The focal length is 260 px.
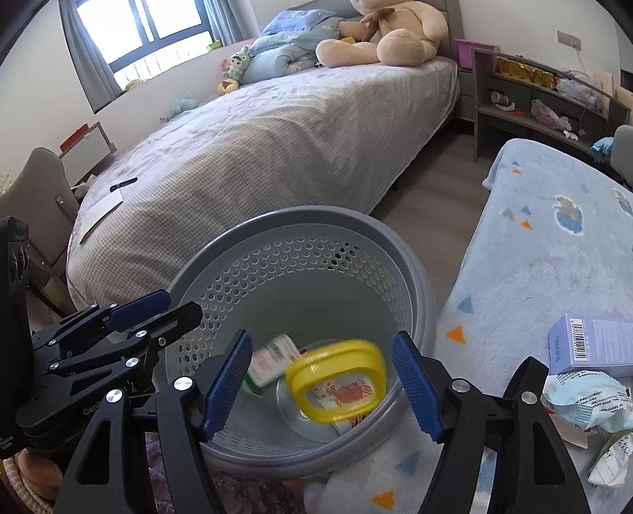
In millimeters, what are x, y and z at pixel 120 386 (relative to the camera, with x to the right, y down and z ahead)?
(-85, 54, 74)

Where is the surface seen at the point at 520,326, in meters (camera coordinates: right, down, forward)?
(0.167, 0.055, 0.154)

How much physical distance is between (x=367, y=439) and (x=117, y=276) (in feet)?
1.425

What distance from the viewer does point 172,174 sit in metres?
0.397

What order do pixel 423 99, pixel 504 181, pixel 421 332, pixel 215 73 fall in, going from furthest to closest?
pixel 215 73
pixel 423 99
pixel 504 181
pixel 421 332

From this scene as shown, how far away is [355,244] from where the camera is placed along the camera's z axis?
264 millimetres

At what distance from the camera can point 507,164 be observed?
29.9 cm

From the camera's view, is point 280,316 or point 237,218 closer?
point 280,316

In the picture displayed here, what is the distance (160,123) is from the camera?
4.376ft

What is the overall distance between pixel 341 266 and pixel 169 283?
12.55 inches

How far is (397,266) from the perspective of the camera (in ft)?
0.691

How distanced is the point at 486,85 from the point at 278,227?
1442mm

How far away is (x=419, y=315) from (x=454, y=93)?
1446 millimetres

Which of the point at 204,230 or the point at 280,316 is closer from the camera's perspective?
the point at 280,316

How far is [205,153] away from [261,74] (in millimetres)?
1291

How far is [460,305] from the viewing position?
0.185 metres

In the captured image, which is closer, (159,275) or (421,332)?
(421,332)

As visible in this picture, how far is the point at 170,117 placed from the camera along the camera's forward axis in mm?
1333

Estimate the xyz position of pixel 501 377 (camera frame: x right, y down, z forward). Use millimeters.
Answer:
(136, 87, 135)

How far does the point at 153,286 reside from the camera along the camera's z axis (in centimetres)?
38.4

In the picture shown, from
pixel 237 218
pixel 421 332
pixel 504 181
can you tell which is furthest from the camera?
pixel 237 218

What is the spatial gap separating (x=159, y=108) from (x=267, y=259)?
1.749 m

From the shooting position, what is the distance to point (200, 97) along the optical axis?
1441mm
